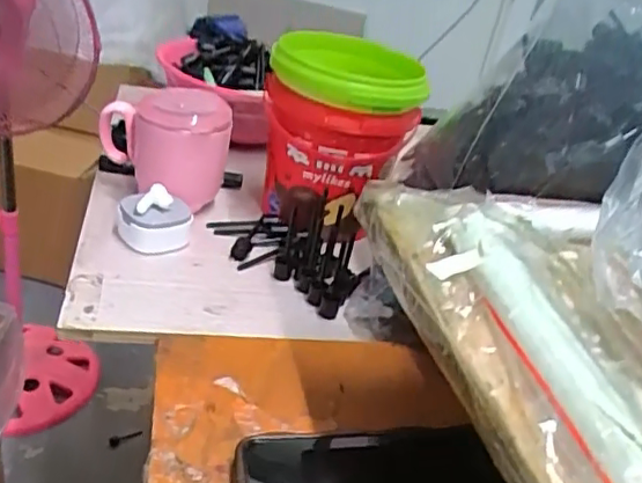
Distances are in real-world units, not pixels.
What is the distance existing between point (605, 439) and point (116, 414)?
1.240 metres

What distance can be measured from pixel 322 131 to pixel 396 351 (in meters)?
0.181

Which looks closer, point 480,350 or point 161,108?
point 480,350

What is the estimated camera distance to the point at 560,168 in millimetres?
416

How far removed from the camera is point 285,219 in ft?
1.905

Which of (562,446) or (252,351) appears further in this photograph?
(252,351)

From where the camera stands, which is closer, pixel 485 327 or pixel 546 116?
pixel 485 327

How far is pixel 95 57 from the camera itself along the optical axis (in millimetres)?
967

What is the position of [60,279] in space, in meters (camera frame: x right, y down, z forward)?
(-0.634, 0.093, 1.615)

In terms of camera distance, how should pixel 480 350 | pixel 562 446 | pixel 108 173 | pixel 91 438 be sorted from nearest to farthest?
pixel 562 446 < pixel 480 350 < pixel 108 173 < pixel 91 438

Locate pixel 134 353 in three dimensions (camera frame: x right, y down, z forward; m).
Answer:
(-0.392, 0.236, 1.394)

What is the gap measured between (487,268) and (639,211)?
66 millimetres

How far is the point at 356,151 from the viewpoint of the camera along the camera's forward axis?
0.540 meters

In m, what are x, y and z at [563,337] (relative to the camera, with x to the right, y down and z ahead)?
(0.093, 0.037, 0.252)

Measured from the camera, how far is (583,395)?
22.0cm

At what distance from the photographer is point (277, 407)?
40.2 cm

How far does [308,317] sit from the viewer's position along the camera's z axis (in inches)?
19.46

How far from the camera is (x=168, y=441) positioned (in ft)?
1.198

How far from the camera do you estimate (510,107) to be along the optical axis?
0.399 meters

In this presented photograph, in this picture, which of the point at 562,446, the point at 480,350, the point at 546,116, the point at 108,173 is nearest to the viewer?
the point at 562,446

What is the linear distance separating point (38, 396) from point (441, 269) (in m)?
1.173

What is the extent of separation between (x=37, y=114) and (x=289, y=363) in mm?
936

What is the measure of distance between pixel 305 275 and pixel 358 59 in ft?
0.760
